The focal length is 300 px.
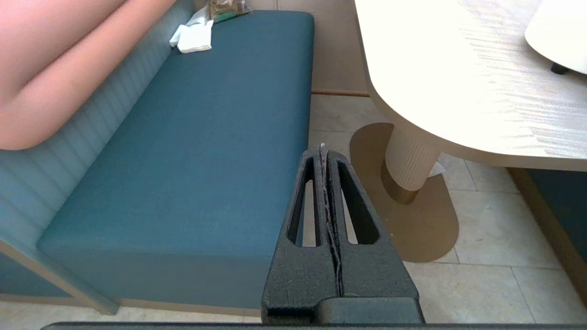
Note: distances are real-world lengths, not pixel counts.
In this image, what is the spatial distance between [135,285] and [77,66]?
531mm

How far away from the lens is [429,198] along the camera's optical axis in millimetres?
1207

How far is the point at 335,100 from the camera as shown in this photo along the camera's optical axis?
165.0cm

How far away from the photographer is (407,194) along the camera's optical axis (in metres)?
1.14

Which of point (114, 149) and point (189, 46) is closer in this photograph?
point (114, 149)

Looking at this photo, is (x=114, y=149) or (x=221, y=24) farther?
(x=221, y=24)

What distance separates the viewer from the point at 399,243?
1.08 meters

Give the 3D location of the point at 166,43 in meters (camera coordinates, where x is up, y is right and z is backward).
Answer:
(0.458, -0.471, -1.089)

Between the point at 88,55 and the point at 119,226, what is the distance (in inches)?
15.18

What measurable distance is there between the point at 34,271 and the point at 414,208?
3.899 feet

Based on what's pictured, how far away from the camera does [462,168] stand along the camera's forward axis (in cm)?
132.1

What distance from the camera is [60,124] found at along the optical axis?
0.61 metres

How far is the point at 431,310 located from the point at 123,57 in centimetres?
117.4

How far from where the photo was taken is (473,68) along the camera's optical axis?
469 mm

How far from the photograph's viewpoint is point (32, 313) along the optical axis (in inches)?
35.31

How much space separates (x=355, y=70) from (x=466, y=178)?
75.9 cm

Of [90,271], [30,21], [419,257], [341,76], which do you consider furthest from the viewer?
[341,76]

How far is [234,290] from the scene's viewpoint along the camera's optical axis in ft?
2.37

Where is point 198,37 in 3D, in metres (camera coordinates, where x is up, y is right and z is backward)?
(0.516, -0.380, -1.170)

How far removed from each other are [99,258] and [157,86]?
56.3 cm

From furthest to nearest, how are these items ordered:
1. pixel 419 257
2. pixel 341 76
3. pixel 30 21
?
pixel 341 76
pixel 419 257
pixel 30 21

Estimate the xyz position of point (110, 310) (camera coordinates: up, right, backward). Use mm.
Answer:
(-416, -539, -864)

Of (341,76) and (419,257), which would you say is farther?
(341,76)
